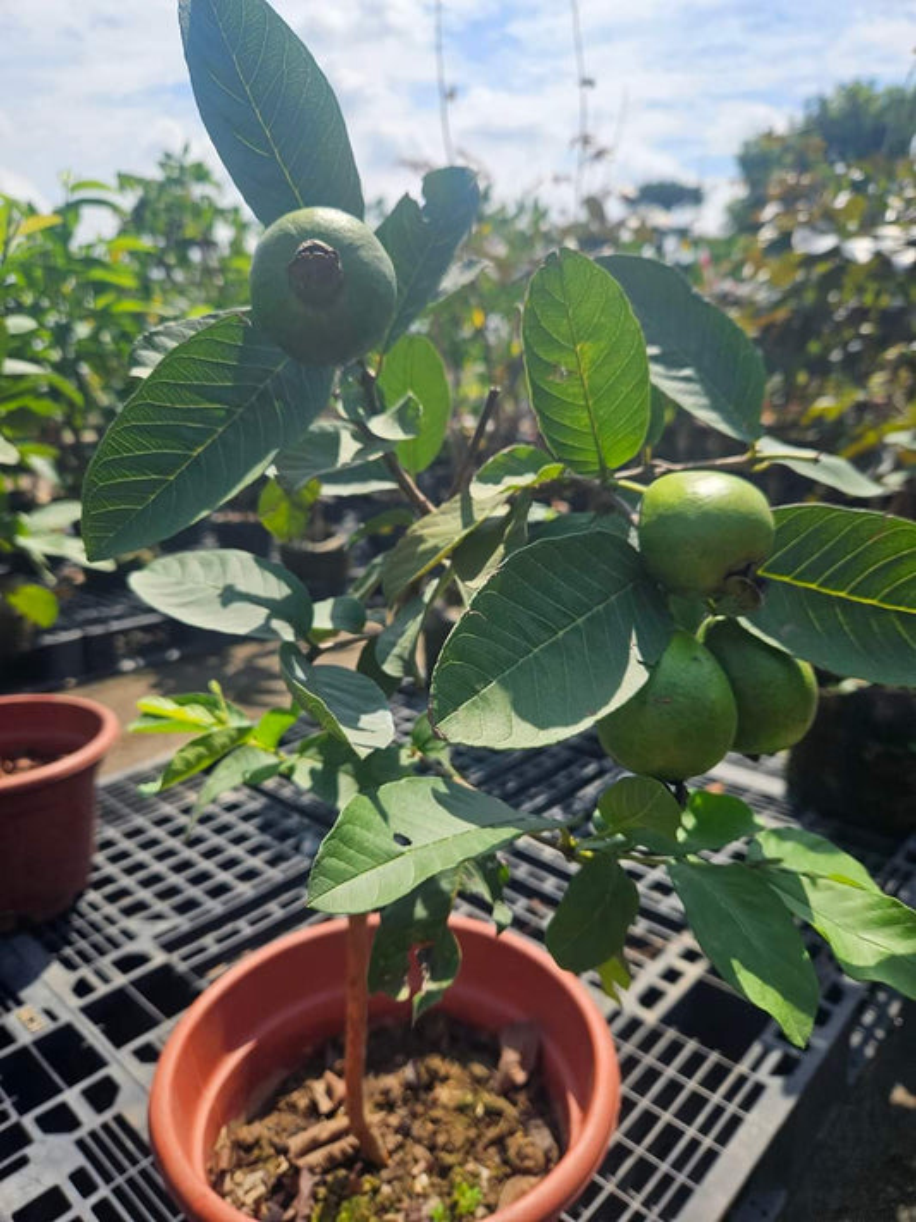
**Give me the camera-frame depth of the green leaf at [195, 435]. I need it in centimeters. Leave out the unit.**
40.7

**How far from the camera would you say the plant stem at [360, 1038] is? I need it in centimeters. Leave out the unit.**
56.2

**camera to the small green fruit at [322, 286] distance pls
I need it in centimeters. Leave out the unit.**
39.2

